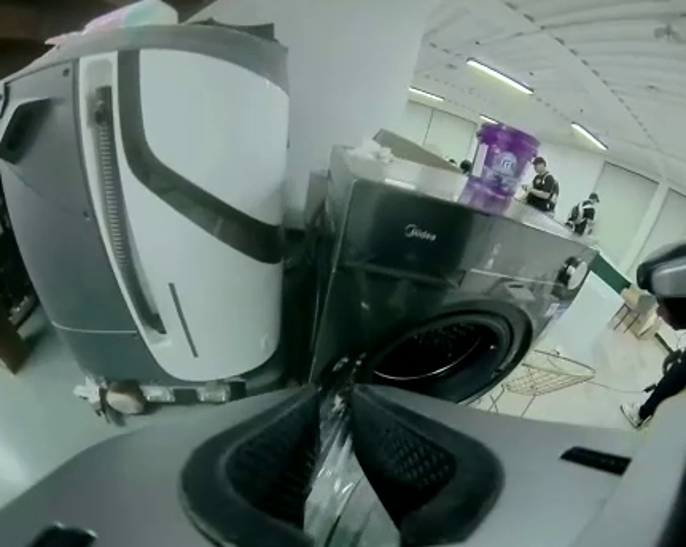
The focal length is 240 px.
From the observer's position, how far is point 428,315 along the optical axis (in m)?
0.400

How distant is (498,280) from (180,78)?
1.983ft

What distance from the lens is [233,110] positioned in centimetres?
32.9

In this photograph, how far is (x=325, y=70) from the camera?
1167 millimetres

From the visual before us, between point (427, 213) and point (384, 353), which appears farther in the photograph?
point (384, 353)

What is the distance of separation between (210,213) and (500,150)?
65.6 cm

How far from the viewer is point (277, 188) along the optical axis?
48.6 cm

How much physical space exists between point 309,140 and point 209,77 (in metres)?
1.199

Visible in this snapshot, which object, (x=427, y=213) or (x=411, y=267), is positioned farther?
(x=411, y=267)

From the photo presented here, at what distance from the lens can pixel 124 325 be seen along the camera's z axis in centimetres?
41.9

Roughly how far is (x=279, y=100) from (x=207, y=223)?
273 mm

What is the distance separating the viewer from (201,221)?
0.389 metres

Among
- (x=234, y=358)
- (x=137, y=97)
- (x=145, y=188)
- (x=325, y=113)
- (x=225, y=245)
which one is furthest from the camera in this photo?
(x=325, y=113)

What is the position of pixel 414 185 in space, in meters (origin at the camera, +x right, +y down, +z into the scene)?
(0.100, -0.123, 0.317)

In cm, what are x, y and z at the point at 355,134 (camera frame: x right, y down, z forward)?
(8.9, -91.3, 144.3)

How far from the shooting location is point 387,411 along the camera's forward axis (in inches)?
3.17

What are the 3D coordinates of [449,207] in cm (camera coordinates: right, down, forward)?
(14.1, -8.7, 29.7)

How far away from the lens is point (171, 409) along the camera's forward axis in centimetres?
68.0

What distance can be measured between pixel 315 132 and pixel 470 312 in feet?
4.553

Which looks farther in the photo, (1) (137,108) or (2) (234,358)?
(2) (234,358)

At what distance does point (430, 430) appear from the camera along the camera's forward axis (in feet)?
0.212

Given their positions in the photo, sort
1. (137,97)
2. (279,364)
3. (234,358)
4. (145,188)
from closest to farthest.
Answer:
1. (137,97)
2. (145,188)
3. (234,358)
4. (279,364)

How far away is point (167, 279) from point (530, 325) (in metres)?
0.771
